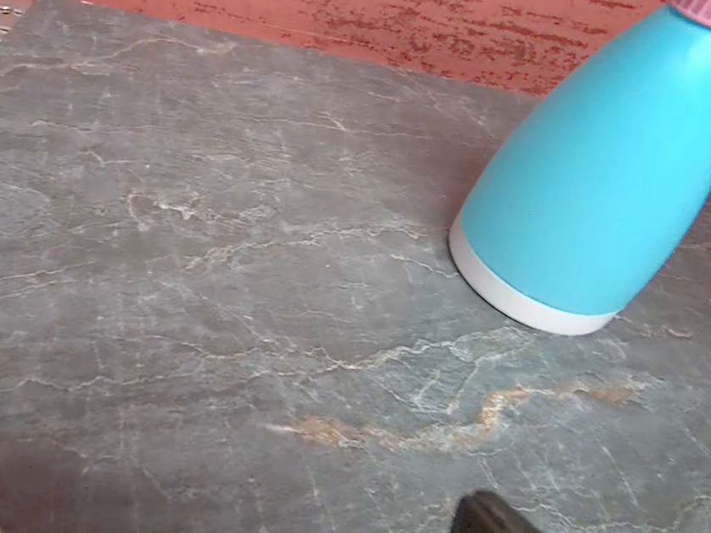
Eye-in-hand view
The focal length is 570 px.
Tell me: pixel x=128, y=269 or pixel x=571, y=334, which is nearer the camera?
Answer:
pixel x=128, y=269
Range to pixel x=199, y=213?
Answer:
approximately 29.4 centimetres
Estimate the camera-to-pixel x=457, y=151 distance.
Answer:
approximately 40.7 centimetres
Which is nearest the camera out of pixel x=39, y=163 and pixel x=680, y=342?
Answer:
pixel x=39, y=163
